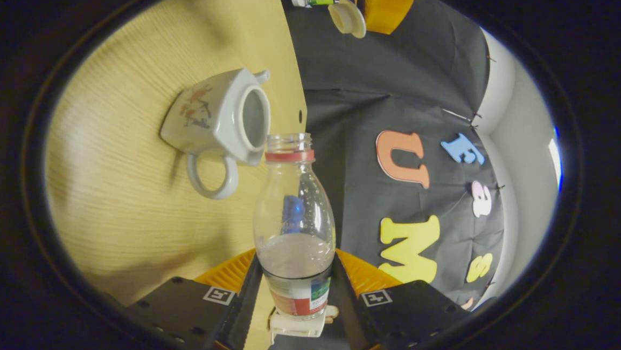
[request] Seen from the camera, which is farther off, pixel 398,255 or pixel 250,273?
[reply] pixel 398,255
[request] How far is pixel 199,141 away from pixel 412,249 in centimeters?
[reply] 75.8 cm
[request] Which is closer to the camera if you compare pixel 412,249 and pixel 305,127?
[reply] pixel 412,249
[request] At what distance from the camera does pixel 202,258 appear in centimeters?
[reply] 13.7 cm
[request] Is pixel 356,196 more remote from the camera than pixel 199,141?
[reply] yes
[request] Judging from the image, how far is pixel 202,258 from pixel 356,196 in centimeters?
[reply] 59.2 cm
